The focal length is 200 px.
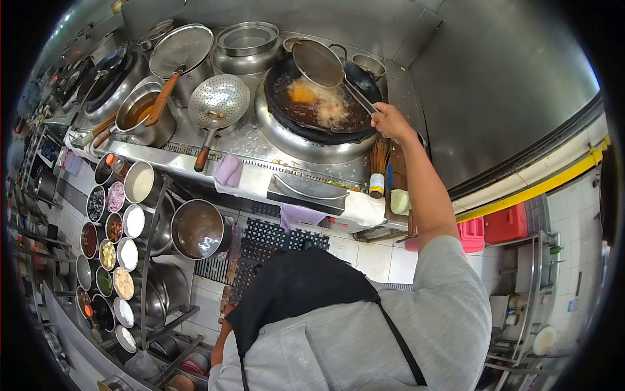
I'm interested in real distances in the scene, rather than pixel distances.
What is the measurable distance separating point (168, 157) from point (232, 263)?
88.2 centimetres

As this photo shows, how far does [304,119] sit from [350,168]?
0.262 m

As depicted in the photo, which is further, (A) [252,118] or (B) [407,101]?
(B) [407,101]

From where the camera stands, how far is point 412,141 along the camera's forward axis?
381 millimetres

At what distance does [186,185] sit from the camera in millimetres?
782

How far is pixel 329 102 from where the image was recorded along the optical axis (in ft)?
2.210

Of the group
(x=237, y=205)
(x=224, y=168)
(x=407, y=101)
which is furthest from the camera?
(x=237, y=205)

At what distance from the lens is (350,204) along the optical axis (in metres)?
0.659

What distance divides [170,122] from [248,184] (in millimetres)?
465

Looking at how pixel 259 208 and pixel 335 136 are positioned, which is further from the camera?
pixel 259 208

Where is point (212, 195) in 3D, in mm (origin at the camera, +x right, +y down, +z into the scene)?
(-631, 0, 1154)

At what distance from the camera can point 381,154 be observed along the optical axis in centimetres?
72.6

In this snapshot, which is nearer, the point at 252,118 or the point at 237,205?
the point at 252,118

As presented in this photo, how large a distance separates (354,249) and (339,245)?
0.394ft

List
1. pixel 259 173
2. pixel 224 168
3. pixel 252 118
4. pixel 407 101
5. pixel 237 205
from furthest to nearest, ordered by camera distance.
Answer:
pixel 237 205, pixel 407 101, pixel 252 118, pixel 259 173, pixel 224 168

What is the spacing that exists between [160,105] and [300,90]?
1.605 ft

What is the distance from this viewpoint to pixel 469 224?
966 mm

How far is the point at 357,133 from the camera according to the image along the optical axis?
663mm

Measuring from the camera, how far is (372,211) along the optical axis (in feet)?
2.187

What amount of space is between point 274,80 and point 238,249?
1.086 meters

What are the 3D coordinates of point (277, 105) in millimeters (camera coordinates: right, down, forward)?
(-116, -305, 622)

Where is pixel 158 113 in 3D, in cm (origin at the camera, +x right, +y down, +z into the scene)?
(-39.8, -21.3, 37.1)

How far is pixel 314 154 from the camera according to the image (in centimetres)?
72.9
